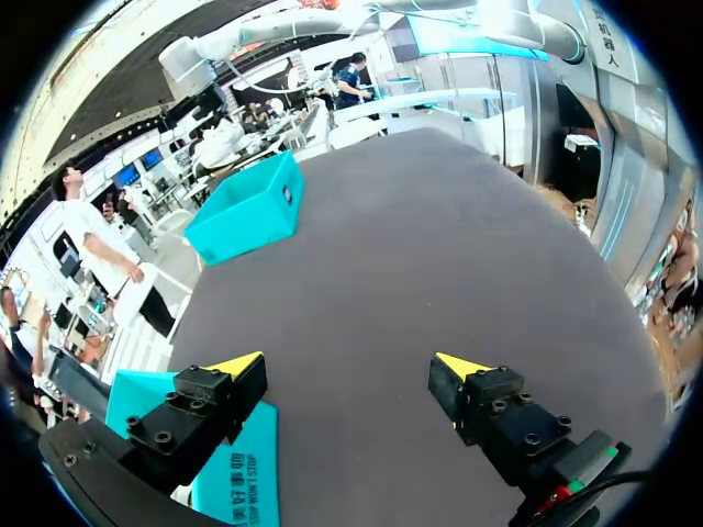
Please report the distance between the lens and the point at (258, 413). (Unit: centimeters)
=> About 24.1 centimeters.
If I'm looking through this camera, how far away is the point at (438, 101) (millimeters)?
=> It's 1664 millimeters away.
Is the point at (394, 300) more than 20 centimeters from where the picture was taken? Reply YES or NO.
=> YES.
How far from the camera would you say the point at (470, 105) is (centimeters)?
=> 302.9 centimeters.
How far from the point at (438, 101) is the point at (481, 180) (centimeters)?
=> They're about 184.4 centimeters apart.
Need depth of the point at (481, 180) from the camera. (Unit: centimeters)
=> About 51.4 centimeters.
